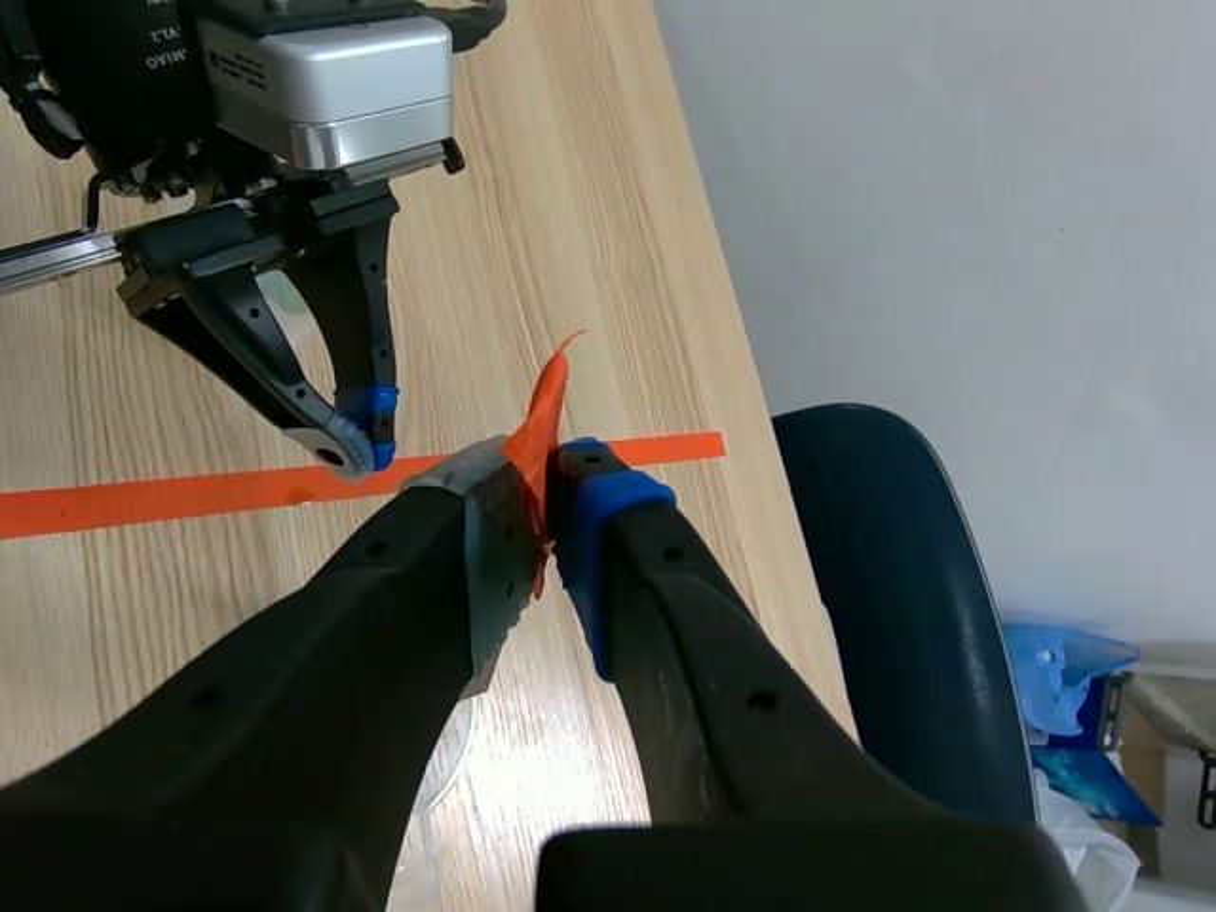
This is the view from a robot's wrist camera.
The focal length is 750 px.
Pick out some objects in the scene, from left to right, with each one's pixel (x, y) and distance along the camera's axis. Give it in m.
1. orange tape strip: [31, 513], 0.315 m
2. dark green chair: [903, 588], 0.608 m
3. blue plastic bag: [1053, 667], 1.713 m

